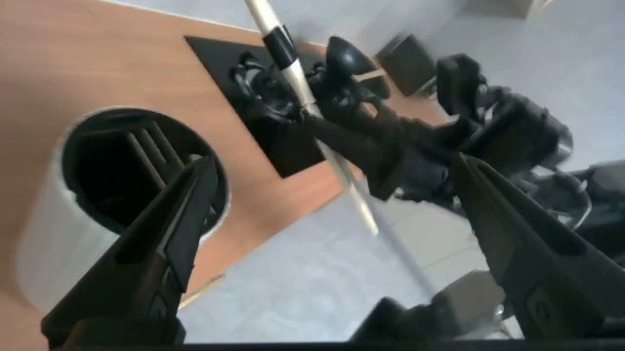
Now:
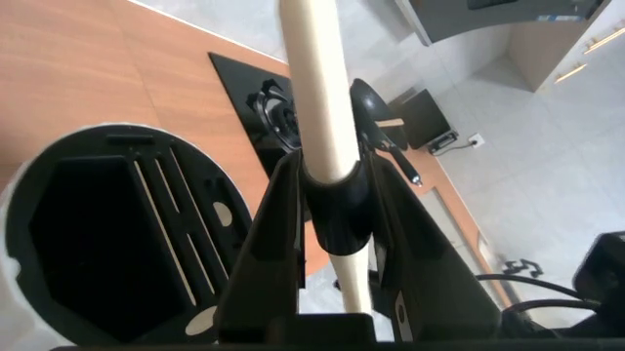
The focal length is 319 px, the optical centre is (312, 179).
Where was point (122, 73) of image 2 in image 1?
[110, 69]
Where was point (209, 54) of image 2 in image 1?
[185, 36]
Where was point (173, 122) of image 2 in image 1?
[162, 104]
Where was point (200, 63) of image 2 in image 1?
[178, 46]
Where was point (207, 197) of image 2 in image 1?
[181, 153]
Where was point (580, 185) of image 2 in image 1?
[578, 108]
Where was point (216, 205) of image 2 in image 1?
[189, 158]
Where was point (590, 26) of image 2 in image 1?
out of view
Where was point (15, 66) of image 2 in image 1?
[24, 78]
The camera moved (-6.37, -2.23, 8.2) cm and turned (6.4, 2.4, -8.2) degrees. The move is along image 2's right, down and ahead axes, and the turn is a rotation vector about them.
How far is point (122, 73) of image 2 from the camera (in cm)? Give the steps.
Same point in image 1: (110, 69)
Lens distortion: small
Without the rotation = (110, 69) rotated by (-6.4, -2.4, 8.2) degrees = (114, 77)
Shift in x = 114 − 122 = -8 px, too small to triangulate
Depth ≈ 48.9 cm
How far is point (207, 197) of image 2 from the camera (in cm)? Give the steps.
Same point in image 1: (181, 153)
Lens distortion: small
Without the rotation = (181, 153) rotated by (-6.4, -2.4, 8.2) degrees = (169, 169)
Shift in x = 169 − 207 = -38 px
Pixels from centre = 169 − 312 = -143 px
Depth = (focal length × move right − pixels from centre × move ahead) ÷ shift = (319 × (-6.37) − (-143) × 8.2) ÷ (-38) = (-2032.03 − (-1172.6)) ÷ (-38) = -859.43 ÷ (-38) = 22.6 cm
